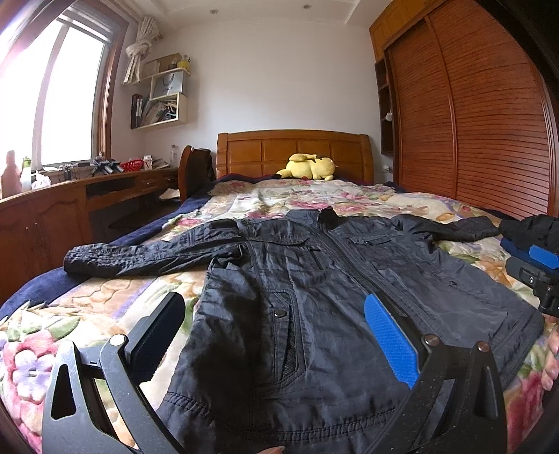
**Question:** How far is the sleeve at (139, 254) from the dark jacket at (314, 297) in centimeters? Round it.
**Answer:** 36

**Question:** For the dark jacket at (314, 297) and the sleeve at (139, 254), whose distance to the camera is larger?
**Answer:** sleeve

**Question:** Could you estimate how far pixel (424, 144) is from the camera in centimeters? Round it.
**Answer:** 110

**Question:** Is pixel (106, 317) at a shallower depth than pixel (390, 195)?
**Answer:** Yes

**Question:** Tell me the distance from the camera to pixel (167, 151). [centimeters] Round it.
**Answer:** 180

**Question:** Does pixel (116, 118) appear deeper in the image than pixel (284, 77)?
**Answer:** No

